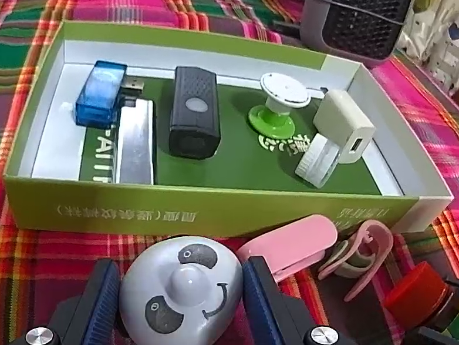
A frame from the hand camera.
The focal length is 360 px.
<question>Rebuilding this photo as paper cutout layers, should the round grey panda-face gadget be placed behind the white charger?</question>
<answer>no</answer>
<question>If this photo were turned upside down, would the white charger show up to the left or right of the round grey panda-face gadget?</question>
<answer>left</answer>
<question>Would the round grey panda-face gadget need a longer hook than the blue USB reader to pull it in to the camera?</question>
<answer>no</answer>
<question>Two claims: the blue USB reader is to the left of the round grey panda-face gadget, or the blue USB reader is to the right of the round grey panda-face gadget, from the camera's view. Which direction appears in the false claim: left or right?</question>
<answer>right</answer>
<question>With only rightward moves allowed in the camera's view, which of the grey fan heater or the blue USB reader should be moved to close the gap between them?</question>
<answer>the blue USB reader</answer>
